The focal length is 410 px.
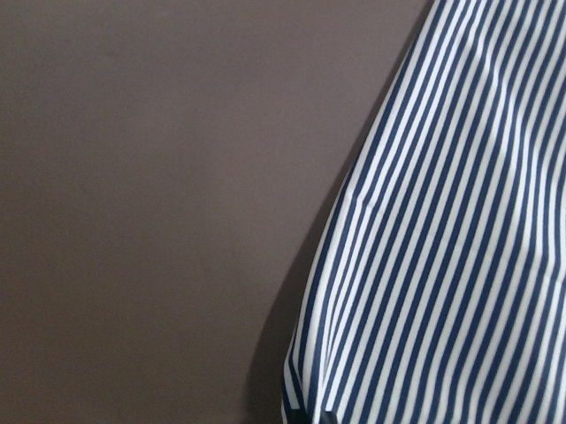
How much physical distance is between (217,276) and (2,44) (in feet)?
0.489

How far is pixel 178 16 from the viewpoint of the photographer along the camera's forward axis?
201 mm

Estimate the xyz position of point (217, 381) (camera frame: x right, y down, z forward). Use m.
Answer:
(-0.027, 0.070, 0.171)

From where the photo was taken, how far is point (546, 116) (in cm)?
20.6

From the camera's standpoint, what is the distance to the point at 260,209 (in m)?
0.186

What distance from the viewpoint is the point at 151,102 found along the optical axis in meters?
0.192

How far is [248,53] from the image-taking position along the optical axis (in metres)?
0.201

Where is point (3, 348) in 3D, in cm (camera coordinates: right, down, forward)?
(-11.4, 5.5, 16.7)

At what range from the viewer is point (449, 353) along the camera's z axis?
0.602 feet

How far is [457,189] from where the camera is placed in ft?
0.639

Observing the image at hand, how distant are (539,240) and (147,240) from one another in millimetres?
180

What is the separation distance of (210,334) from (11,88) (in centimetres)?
14.4

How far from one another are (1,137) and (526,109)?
25.0cm

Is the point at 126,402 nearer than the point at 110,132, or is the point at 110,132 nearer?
the point at 126,402

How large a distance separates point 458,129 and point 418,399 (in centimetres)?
12.7

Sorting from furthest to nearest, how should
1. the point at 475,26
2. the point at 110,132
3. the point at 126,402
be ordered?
the point at 475,26 > the point at 110,132 > the point at 126,402

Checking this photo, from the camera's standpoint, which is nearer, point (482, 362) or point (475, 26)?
point (482, 362)

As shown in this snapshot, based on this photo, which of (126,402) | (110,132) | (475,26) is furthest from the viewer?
(475,26)

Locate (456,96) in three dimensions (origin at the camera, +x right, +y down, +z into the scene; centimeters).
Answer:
(8.6, -5.9, 20.4)

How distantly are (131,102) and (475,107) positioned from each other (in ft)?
0.543

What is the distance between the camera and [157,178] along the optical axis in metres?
0.185

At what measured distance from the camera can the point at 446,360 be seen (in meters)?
0.183
